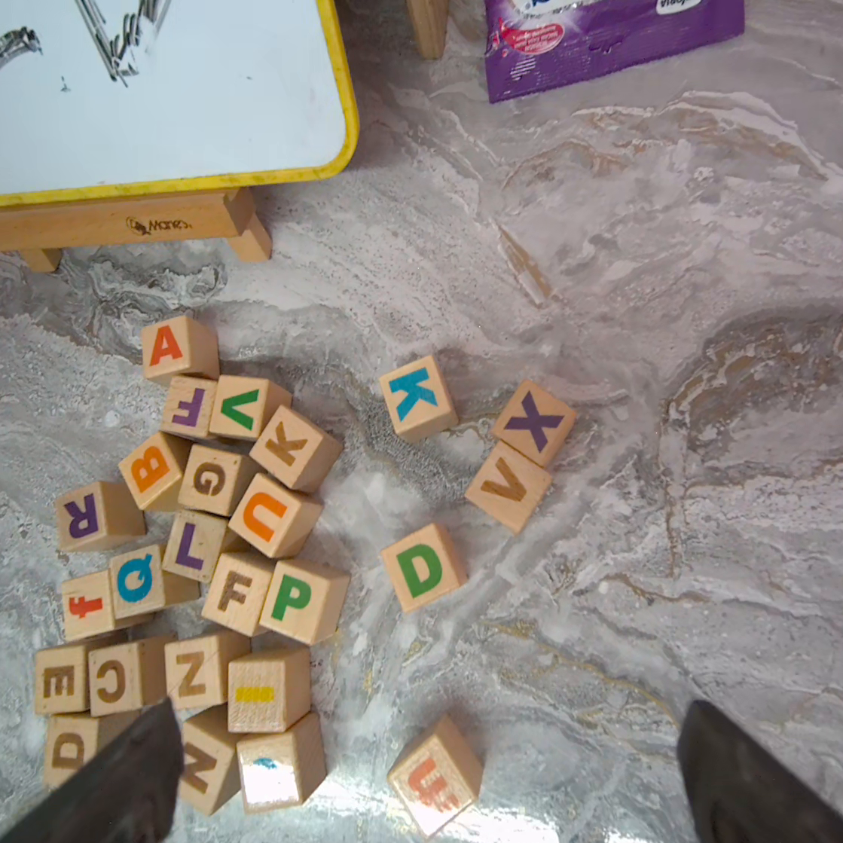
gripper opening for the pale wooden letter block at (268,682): 39 millimeters.
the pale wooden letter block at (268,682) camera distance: 238 millimeters.
